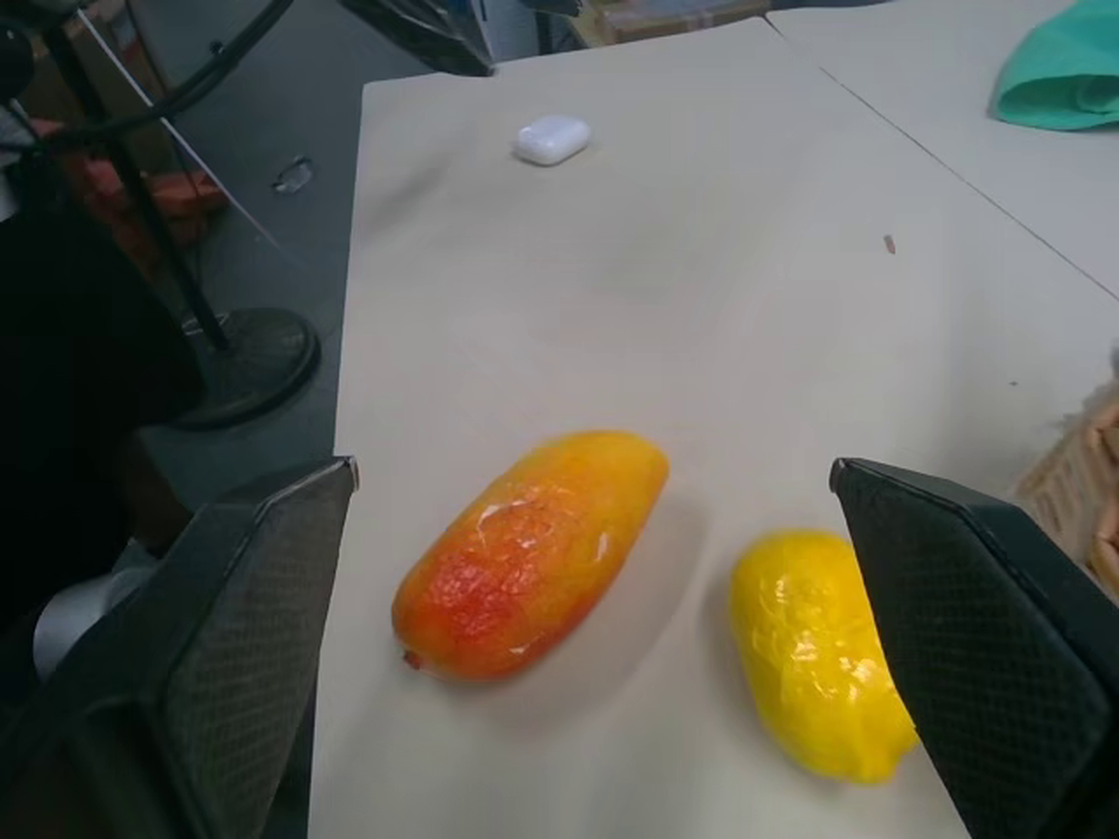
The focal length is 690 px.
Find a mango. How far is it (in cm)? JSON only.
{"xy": [518, 568], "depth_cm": 20.4}
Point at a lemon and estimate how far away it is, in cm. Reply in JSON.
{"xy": [810, 647], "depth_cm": 18.2}
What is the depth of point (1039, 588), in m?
0.062
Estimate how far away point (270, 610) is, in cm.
7.0
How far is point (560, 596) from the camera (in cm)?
20.7
